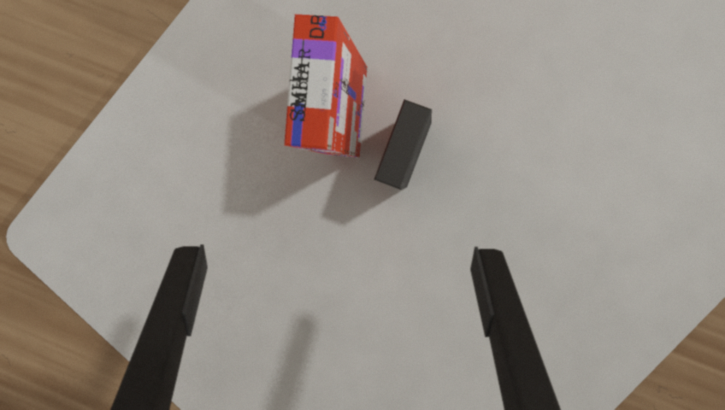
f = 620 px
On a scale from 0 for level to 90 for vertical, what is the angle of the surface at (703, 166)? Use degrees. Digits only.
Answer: 0
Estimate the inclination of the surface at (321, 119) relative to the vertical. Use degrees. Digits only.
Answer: 90
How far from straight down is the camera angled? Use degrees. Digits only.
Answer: 7
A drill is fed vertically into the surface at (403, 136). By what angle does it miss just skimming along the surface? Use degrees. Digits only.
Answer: 90
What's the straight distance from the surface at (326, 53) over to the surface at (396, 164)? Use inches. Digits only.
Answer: 2
